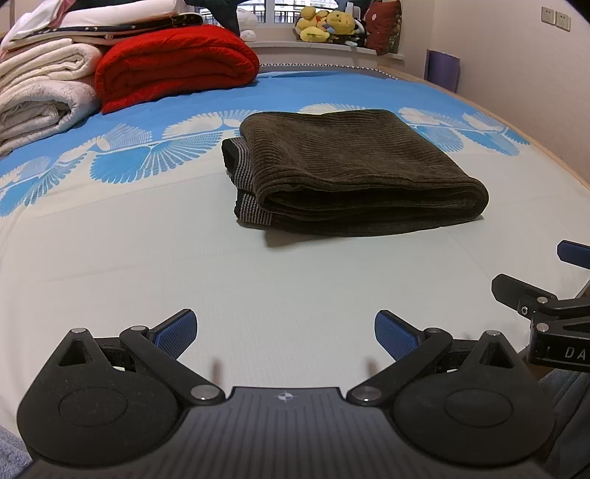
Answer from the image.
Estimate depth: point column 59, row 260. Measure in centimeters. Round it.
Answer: About 25 centimeters.
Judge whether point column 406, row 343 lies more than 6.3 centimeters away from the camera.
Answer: Yes.
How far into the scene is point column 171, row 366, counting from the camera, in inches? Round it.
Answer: About 3 inches.
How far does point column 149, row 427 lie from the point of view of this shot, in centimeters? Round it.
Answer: About 4 centimeters.
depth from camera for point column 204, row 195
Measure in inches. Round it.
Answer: About 14 inches.
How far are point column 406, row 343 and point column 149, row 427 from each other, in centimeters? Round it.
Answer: About 10 centimeters.
